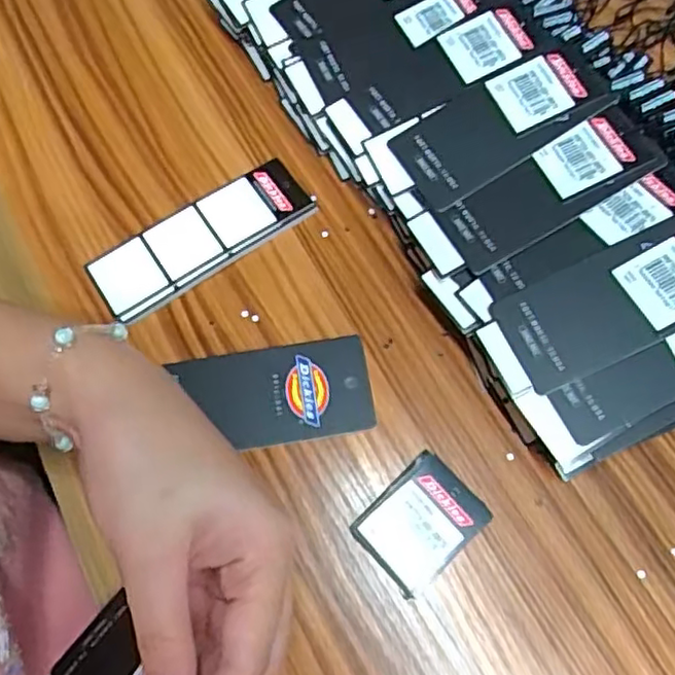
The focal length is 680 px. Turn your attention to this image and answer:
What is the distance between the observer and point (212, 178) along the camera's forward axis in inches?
14.92

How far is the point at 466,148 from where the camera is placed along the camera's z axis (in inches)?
13.58

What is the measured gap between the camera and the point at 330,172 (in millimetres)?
382

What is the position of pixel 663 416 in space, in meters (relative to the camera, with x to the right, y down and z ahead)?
(0.141, 0.034, 0.294)

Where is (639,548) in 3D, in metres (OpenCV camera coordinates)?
(0.133, 0.093, 0.299)

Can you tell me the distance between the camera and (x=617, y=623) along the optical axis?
28.8 cm

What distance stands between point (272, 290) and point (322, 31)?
15.3 centimetres

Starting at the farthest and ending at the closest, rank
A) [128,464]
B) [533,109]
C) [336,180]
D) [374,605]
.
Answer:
[336,180], [533,109], [374,605], [128,464]

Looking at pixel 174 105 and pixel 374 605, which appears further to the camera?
pixel 174 105

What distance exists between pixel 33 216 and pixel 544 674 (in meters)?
0.34

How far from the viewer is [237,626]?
0.696 ft

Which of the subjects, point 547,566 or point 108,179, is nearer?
point 547,566

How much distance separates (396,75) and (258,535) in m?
0.26

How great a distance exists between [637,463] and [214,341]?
0.21 m

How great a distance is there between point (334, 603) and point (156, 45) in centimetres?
34.2

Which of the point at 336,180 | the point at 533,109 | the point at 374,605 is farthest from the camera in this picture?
the point at 336,180

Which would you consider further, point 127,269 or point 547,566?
point 127,269

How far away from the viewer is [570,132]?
339 mm

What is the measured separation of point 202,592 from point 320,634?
0.206 feet

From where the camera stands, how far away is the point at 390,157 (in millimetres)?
350

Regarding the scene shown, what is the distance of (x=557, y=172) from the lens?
0.33 metres

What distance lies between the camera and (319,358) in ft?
1.11

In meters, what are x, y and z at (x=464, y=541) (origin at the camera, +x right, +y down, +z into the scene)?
(0.056, 0.090, 0.298)
